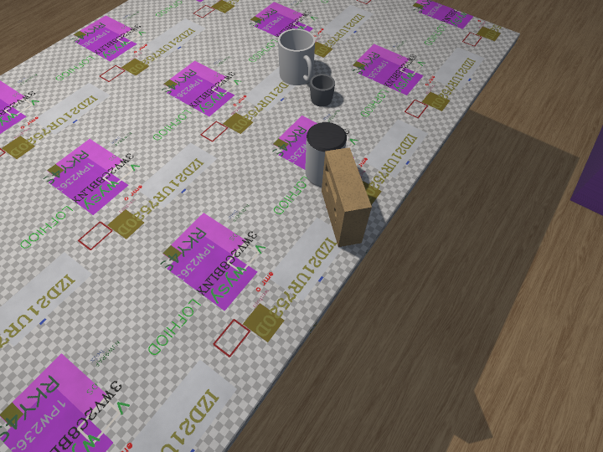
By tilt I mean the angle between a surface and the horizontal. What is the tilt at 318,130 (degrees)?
Approx. 0°.
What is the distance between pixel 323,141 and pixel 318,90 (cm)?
Approx. 21.8 cm.
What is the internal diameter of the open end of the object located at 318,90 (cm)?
Approx. 4.6 cm.
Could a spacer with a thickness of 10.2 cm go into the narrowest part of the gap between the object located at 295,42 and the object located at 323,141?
Yes.
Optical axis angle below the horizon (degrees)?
Approx. 58°.
